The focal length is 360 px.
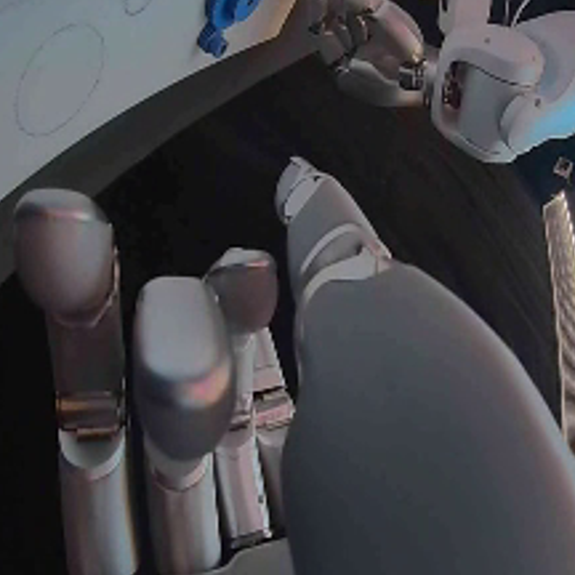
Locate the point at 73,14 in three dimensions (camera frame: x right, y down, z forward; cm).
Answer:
(-11.4, -11.5, 15.3)

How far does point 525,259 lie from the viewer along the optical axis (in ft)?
5.659

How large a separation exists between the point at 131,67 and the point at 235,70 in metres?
0.209

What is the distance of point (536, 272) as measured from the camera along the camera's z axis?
5.694ft

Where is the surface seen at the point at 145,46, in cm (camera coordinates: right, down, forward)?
(-10.3, -13.7, 22.7)

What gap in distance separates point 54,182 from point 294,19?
0.355m

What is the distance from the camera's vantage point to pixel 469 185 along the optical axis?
1.647 meters

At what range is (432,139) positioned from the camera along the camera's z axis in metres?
1.579

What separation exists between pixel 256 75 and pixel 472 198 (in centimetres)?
148.5

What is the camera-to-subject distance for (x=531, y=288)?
64.17 inches

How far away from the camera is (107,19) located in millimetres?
178

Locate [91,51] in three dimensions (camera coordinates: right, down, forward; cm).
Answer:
(-11.9, -11.3, 18.4)

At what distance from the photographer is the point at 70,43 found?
16.5 cm

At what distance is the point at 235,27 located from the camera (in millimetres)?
320

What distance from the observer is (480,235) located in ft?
5.021
